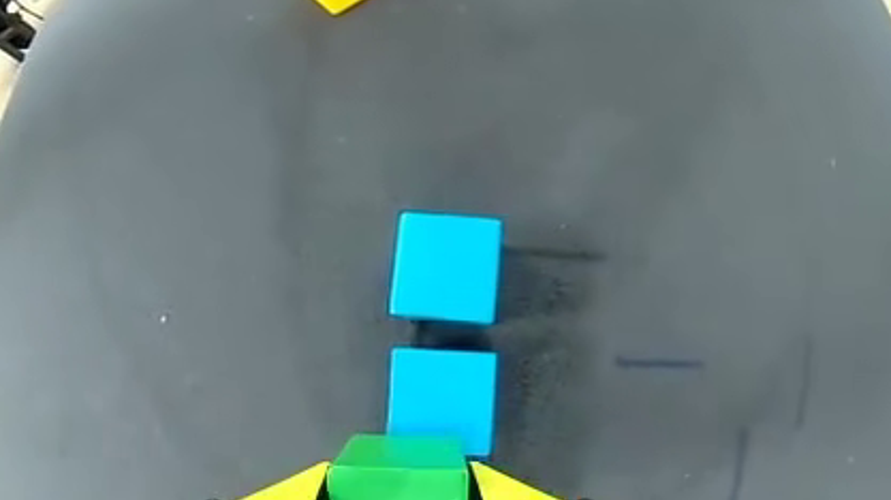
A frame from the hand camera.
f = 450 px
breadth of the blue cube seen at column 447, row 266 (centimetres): 3.0
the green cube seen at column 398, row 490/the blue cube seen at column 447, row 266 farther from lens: blue cube
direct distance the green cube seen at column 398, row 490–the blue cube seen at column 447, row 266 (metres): 0.065
